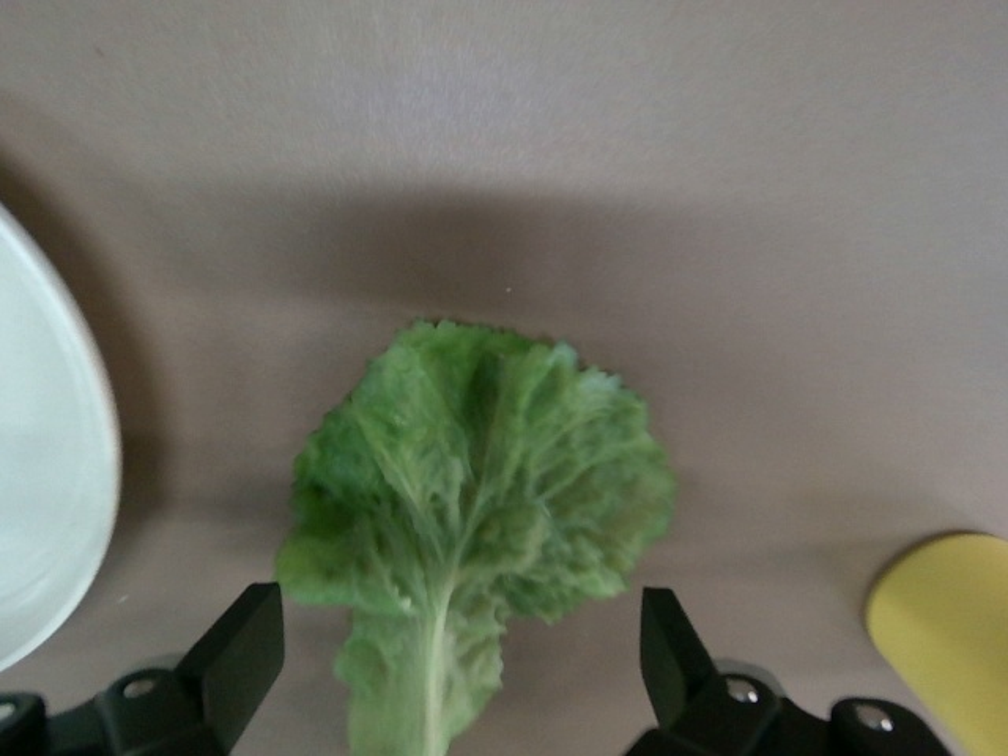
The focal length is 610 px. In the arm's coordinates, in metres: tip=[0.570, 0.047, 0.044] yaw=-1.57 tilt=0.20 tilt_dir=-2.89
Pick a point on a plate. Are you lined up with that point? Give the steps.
Plate: at (60, 452)
Where the gripper would land: (467, 543)
Offset right in the image: about -0.124 m
Offset up in the image: about 0.030 m
Image right, in the arm's axes = (cos(yaw), sin(yaw)) = (cos(-1.57), sin(-1.57)) = (0.001, -1.000)
Image up, in the arm's axes = (-sin(yaw), cos(yaw)) = (1.000, 0.001)
Move = offset right * image right + offset up * image up = -0.124 * (0.001, -1.000) + 0.030 * (1.000, 0.001) = (0.030, 0.124) m
New position = tip + move = (0.570, 0.047) + (0.030, 0.124) = (0.600, 0.171) m
Length of the move = sqrt(0.030^2 + 0.124^2) = 0.128 m
Lined up (within 0.02 m)? 0.128 >= 0.02, so no
